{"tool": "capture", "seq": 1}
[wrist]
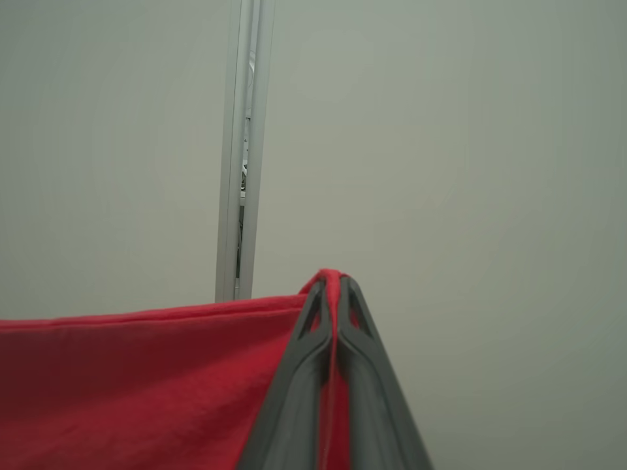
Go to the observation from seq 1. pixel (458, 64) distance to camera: 542 millimetres.
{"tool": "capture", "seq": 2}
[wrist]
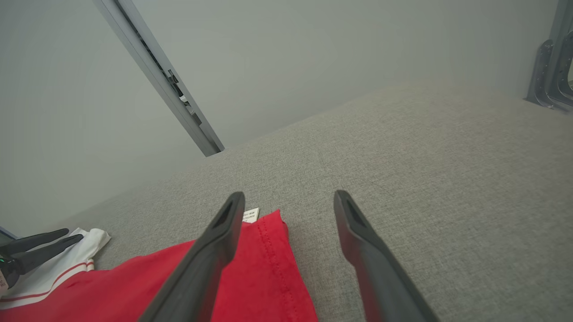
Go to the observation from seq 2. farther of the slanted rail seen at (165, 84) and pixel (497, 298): The slanted rail seen at (165, 84).
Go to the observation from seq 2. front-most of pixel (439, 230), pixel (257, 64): Pixel (439, 230).
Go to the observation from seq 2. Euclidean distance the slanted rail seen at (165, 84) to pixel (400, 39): 607 millimetres.
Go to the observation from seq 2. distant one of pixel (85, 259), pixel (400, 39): Pixel (400, 39).
